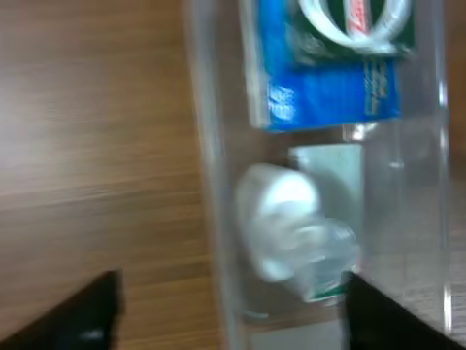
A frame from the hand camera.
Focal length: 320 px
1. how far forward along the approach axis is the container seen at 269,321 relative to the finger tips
The container seen at 269,321 is 122 mm ahead.
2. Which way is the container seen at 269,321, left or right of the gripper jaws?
That's right.
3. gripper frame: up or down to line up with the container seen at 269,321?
The gripper should go down.
